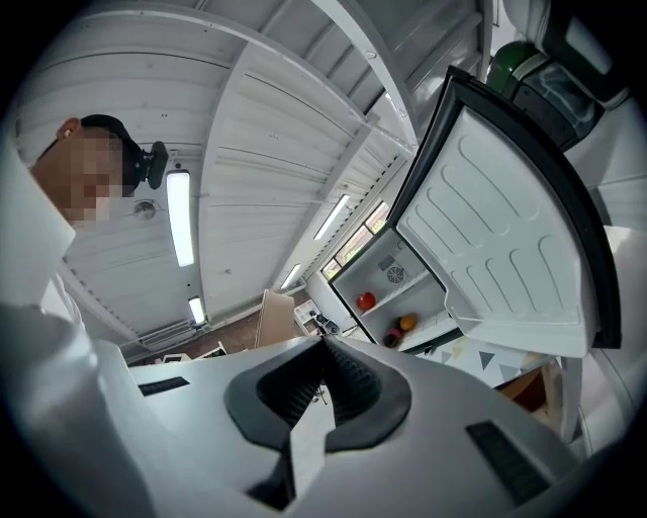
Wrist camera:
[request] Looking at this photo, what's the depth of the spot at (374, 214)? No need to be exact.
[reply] approximately 400 cm
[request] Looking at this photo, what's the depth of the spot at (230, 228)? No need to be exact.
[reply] approximately 200 cm
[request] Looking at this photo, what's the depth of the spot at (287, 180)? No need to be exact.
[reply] approximately 200 cm
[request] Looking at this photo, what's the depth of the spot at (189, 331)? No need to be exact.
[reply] approximately 281 cm
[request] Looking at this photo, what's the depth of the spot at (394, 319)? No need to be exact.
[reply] approximately 71 cm
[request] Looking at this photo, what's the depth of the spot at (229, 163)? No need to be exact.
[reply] approximately 130 cm
